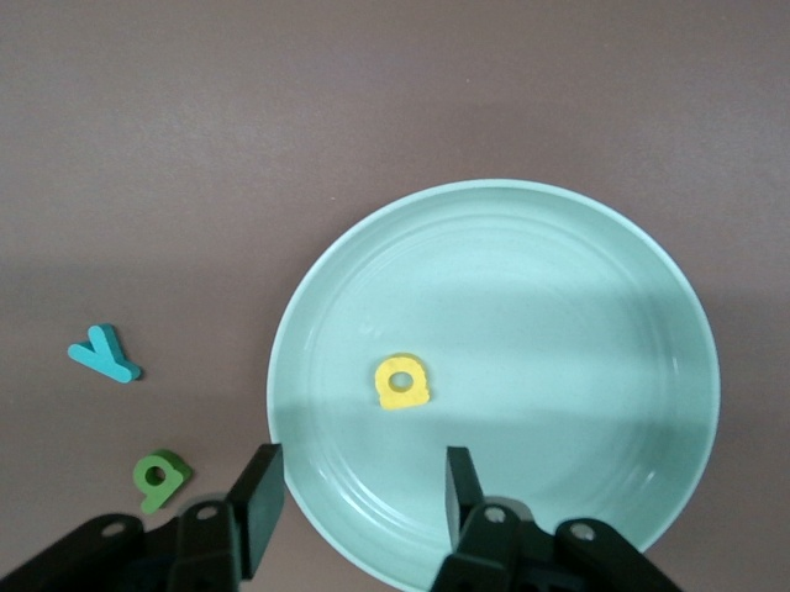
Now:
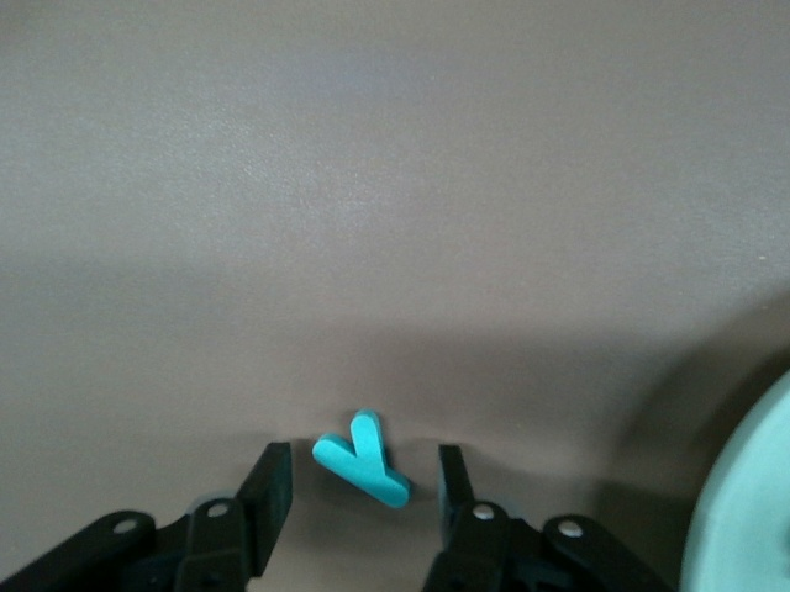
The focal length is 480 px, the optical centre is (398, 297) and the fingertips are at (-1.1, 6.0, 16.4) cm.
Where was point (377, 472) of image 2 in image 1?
[109, 361]
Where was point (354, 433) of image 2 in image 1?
[91, 337]
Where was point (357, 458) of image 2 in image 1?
[95, 353]
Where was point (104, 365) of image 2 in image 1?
out of view
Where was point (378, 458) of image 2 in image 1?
[108, 352]
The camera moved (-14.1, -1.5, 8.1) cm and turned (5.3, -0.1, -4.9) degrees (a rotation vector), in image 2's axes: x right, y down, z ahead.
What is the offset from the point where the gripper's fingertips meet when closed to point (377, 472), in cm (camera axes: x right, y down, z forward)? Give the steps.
Match in image 1: (109, 361)
Lens distortion: small
Without the rotation = (109, 361) rotated by (-5.3, 0.1, 4.9) degrees = (100, 381)
Disparity in x = 100 - 377 = -277 px
Pixels from centre = 100 - 398 = -298 px
Depth = (focal length * move right - pixels from centre * move ahead) / disparity = (480 * (-14.1) - (-298) * 8.1) / (-277) = (-6768 - (-2413.8)) / (-277) = -4354.2 / (-277) = 15.7 cm
Right of the camera = (x - centre x) * depth / focal length = (377 - 398) * 15.7 / 480 = -0.7 cm
Down from the camera = (y - centre y) * depth / focal length = (472 - 297) * 15.7 / 480 = 5.7 cm
From the fingertips = (right, down, depth) - fingertips = (-0.7, 5.7, 15.7) - (-1.1, 6.0, 16.4) = (0.4, -0.3, -0.7) cm
If I closed now, would that point be between the fingertips? yes
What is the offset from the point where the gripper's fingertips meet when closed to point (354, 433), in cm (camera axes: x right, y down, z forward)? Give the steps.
Match in image 1: (91, 337)
Lens distortion: small
Without the rotation = (91, 337) rotated by (-5.3, 0.1, 4.9) degrees = (85, 355)
Disparity in x = 85 - 354 = -269 px
Pixels from centre = 85 - 398 = -313 px
Depth = (focal length * move right - pixels from centre * move ahead) / disparity = (480 * (-14.1) - (-313) * 8.1) / (-269) = (-6768 - (-2535.3)) / (-269) = -4232.7 / (-269) = 15.7 cm
Right of the camera = (x - centre x) * depth / focal length = (354 - 398) * 15.7 / 480 = -1.4 cm
Down from the camera = (y - centre y) * depth / focal length = (433 - 297) * 15.7 / 480 = 4.4 cm
From the fingertips = (right, down, depth) - fingertips = (-1.4, 4.4, 15.7) - (-1.1, 6.0, 16.4) = (-0.3, -1.6, -0.7) cm
If I closed now, would that point be between the fingertips? maybe
